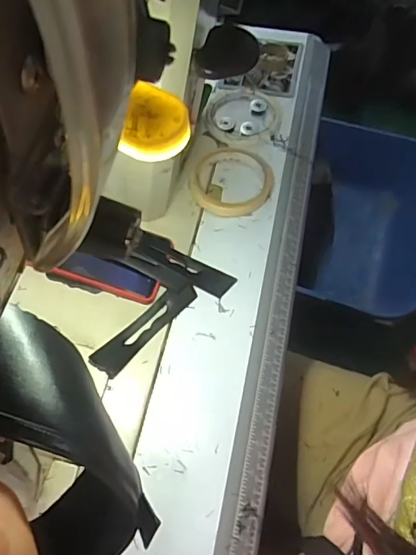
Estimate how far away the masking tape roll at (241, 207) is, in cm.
55.4
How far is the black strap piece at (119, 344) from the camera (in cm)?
47.4
